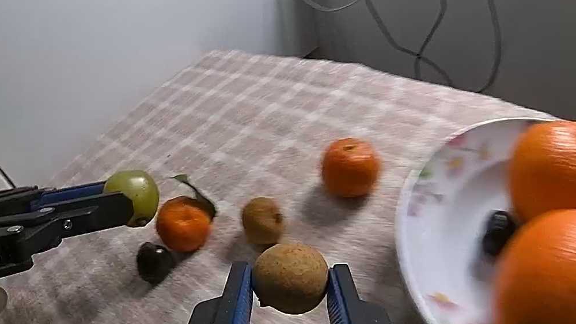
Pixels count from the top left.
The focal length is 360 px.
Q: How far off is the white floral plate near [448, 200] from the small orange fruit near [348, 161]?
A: About 65 mm.
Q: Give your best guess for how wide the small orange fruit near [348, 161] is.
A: That'd be about 37 mm.
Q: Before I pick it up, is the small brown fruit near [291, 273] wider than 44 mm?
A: no
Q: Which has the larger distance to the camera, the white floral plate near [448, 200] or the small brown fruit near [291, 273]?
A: I'd go with the white floral plate.
